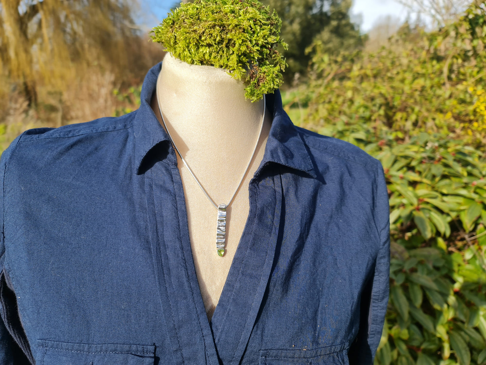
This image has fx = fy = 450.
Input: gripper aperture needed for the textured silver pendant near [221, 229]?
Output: 0.9 cm
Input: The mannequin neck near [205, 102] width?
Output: Roughly 11.8 cm.
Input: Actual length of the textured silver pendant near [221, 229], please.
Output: Around 5.1 cm, longest side.
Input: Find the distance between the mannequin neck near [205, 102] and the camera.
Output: Looks like 46.6 cm.
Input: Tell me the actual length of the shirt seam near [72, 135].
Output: It comes to about 11.3 cm.
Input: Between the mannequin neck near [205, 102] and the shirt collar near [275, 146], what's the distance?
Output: My estimate is 8.6 cm.
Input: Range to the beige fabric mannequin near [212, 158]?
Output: The camera is 47.3 cm from the beige fabric mannequin near [212, 158].
